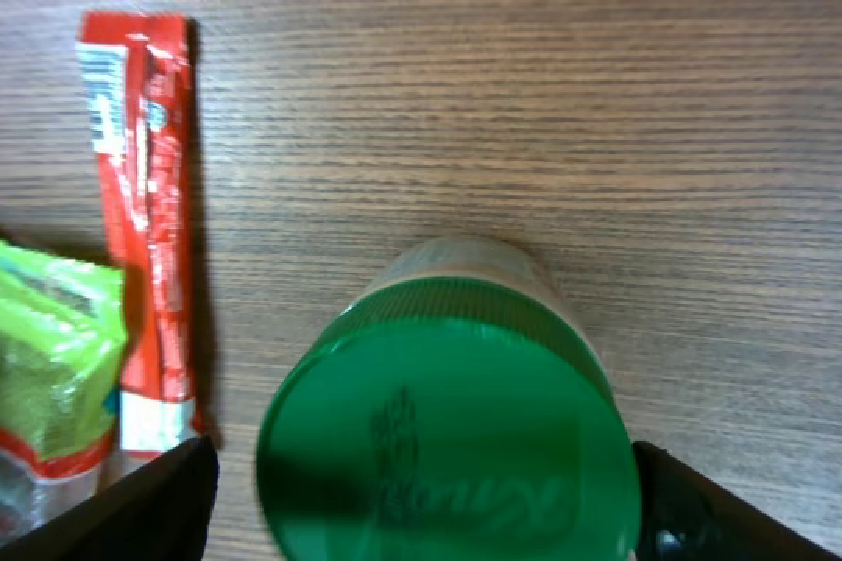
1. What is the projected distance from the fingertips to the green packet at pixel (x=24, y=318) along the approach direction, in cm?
8.0 centimeters
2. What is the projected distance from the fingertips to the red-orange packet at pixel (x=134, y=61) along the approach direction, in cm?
9.6 centimeters
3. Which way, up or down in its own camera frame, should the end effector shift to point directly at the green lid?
up
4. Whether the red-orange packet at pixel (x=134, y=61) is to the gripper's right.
no
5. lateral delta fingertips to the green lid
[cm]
right: 0.5 centimeters
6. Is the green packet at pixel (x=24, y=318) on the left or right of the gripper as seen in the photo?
left
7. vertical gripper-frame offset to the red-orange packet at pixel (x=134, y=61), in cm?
up: 6.8 centimeters
